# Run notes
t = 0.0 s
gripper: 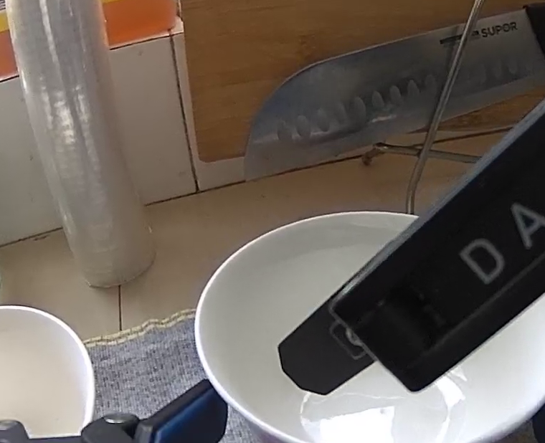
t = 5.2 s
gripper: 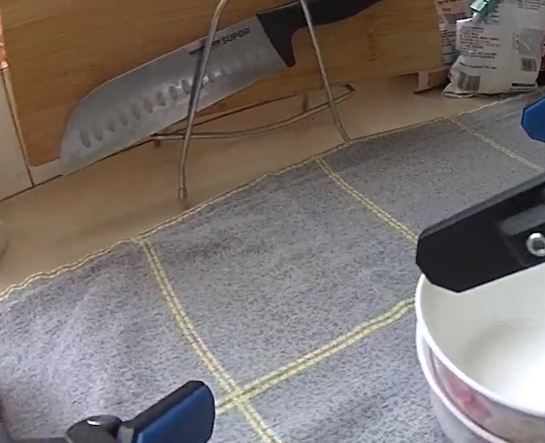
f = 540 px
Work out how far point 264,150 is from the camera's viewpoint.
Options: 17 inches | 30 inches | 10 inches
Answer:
17 inches
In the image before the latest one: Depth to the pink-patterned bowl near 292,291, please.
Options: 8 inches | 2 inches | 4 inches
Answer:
8 inches
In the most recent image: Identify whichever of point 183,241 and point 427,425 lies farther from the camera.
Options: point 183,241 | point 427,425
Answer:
point 183,241
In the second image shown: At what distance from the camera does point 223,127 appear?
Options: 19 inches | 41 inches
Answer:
19 inches
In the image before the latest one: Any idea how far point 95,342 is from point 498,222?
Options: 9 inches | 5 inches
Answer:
9 inches
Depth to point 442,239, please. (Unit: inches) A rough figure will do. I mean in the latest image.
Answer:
5 inches.
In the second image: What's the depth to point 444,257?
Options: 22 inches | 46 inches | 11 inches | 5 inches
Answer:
5 inches
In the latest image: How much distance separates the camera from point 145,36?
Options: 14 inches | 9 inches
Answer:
14 inches
